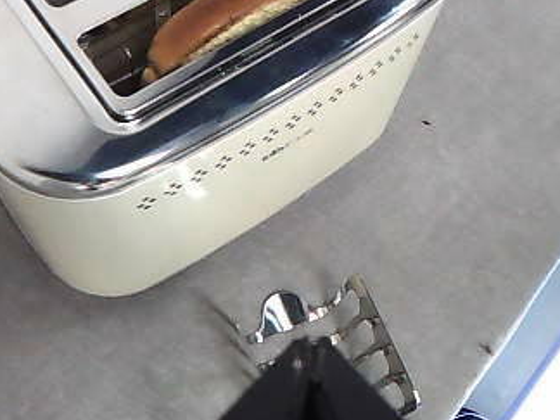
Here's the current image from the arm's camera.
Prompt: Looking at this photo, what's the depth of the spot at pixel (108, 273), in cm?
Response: 42.3 cm

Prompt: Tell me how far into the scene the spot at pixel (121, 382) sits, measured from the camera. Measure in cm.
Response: 46.2 cm

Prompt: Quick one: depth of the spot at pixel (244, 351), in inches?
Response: 18.8 in

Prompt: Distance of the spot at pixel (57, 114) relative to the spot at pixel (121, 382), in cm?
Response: 19.7 cm

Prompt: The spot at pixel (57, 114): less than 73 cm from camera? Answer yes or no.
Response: yes

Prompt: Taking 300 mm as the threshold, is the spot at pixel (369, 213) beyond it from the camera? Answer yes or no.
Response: yes

